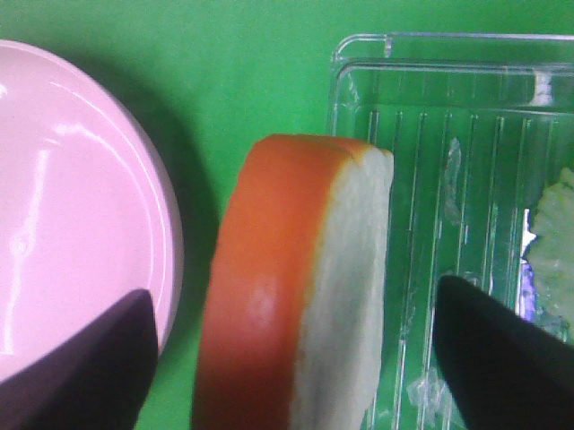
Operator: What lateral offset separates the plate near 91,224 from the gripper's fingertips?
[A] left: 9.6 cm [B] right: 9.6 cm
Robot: [A]
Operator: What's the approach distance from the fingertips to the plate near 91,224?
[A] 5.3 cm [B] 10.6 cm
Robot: [B]
